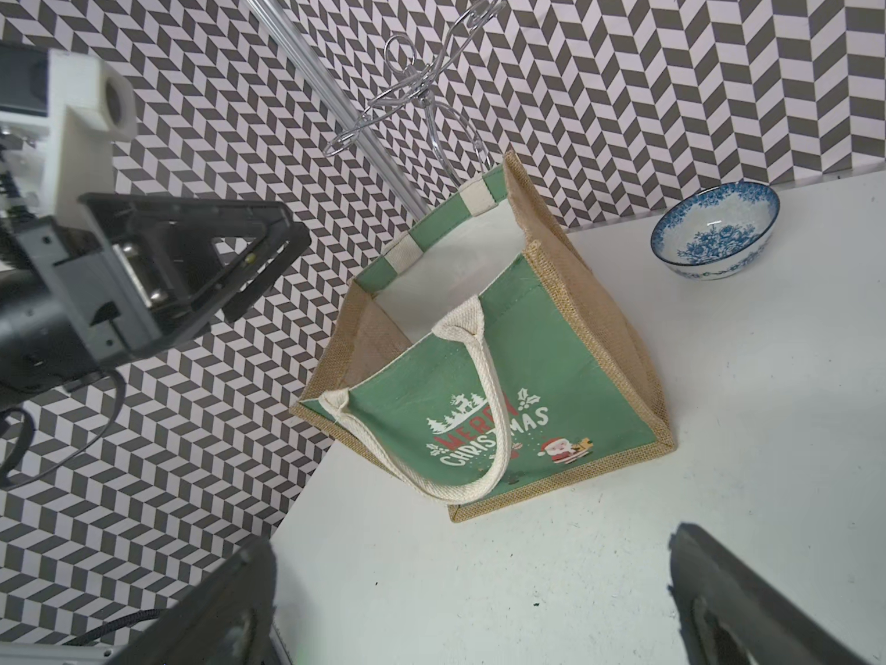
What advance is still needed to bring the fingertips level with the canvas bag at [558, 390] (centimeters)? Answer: 19.9
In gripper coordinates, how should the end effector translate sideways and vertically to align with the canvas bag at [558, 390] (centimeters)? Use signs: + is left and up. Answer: [-8.6, -9.1]
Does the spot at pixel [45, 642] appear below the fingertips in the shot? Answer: yes
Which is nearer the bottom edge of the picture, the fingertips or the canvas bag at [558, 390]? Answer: the fingertips
